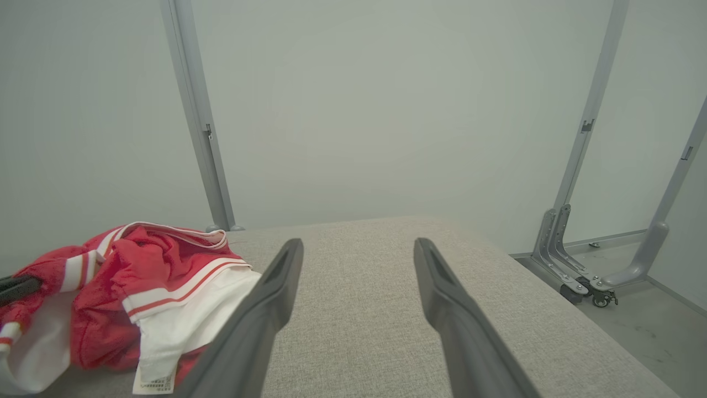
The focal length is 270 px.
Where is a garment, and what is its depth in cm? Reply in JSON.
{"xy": [121, 288], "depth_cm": 18.2}
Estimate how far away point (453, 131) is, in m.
0.69
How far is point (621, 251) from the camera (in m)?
0.99
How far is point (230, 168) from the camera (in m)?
0.66
